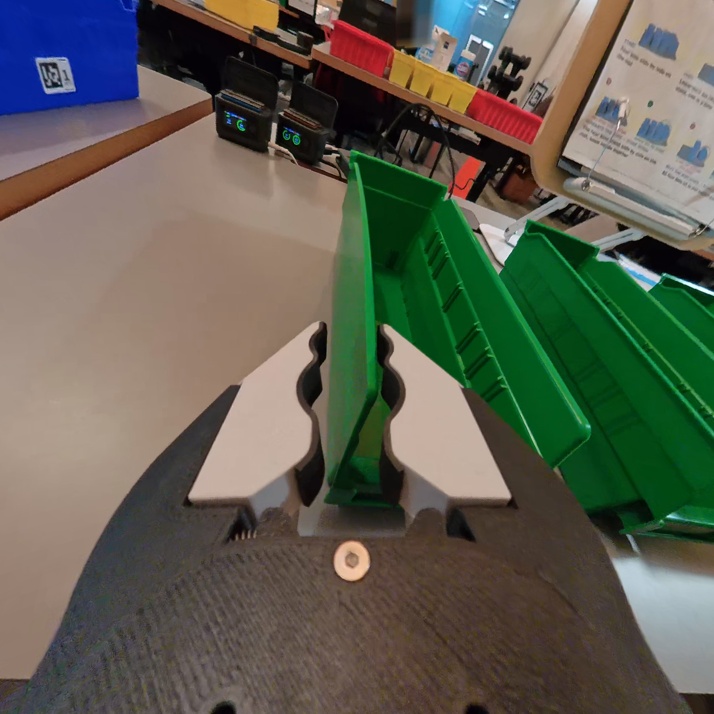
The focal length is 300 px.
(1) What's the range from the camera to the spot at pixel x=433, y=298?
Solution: 26.1 centimetres from the camera.
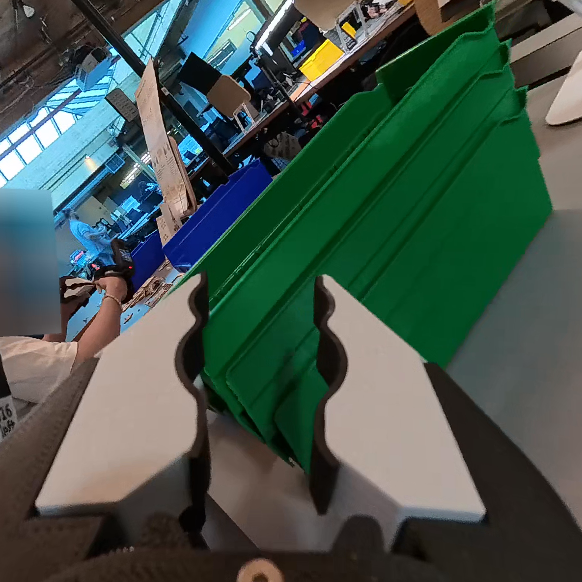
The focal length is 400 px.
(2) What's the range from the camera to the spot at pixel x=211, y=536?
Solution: 33.1 centimetres from the camera.
